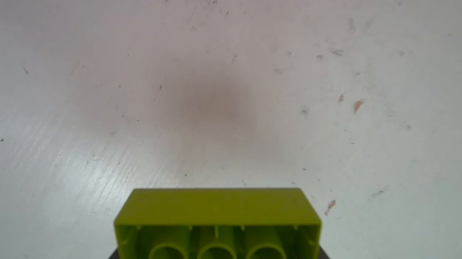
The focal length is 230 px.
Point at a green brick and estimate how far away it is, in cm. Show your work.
Location: (188, 245)
Endpoints: (118, 245), (318, 249)
Apparent span = √((318 - 118)² + (249 - 245)²) = 200 px
True span ≈ 6.0 cm
Distance = focal length · true span / apparent span = 230 · 6.0 / 200 = 6.9 cm
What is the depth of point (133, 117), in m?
0.135
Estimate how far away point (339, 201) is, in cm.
15.6
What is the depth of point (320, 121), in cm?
14.7
